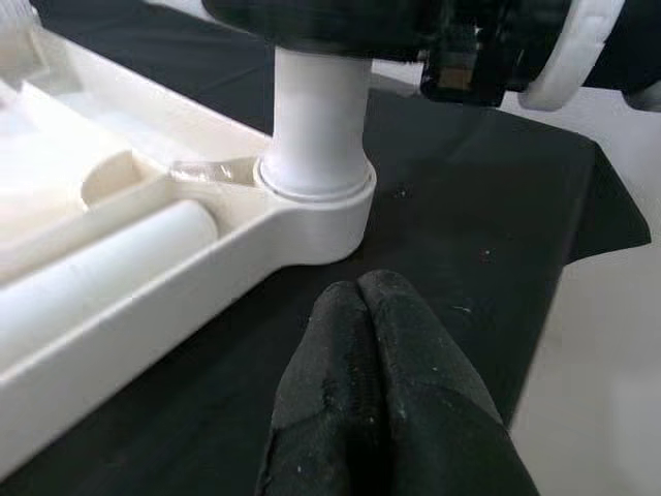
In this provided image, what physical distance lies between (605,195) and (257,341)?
286mm

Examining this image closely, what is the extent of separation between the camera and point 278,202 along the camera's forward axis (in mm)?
193

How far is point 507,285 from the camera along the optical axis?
22.5 cm

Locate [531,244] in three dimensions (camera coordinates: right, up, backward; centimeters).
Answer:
(12.0, 0.2, -25.3)

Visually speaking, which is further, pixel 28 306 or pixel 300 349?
pixel 28 306

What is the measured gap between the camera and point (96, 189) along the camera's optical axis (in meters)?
0.214

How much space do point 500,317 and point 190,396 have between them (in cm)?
14.7

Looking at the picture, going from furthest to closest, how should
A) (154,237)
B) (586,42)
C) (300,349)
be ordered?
(154,237), (586,42), (300,349)

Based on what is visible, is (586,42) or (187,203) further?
(187,203)

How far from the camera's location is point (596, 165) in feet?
1.108

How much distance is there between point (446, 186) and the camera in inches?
11.48

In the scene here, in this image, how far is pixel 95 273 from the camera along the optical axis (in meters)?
0.160

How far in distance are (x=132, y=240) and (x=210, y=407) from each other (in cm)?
7.5

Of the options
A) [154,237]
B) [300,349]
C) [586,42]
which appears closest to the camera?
[300,349]

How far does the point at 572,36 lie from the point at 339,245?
0.429ft

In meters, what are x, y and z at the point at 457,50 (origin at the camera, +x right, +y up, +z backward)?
(0.043, 0.067, -0.142)

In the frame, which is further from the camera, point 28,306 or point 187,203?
point 187,203

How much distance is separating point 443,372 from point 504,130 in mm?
348

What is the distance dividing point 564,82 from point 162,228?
0.165 metres

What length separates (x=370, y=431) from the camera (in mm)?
58

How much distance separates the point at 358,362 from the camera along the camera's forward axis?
2.55 inches

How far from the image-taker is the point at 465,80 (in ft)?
0.494

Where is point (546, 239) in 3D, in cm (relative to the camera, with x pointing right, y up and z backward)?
(13.2, 0.5, -25.8)
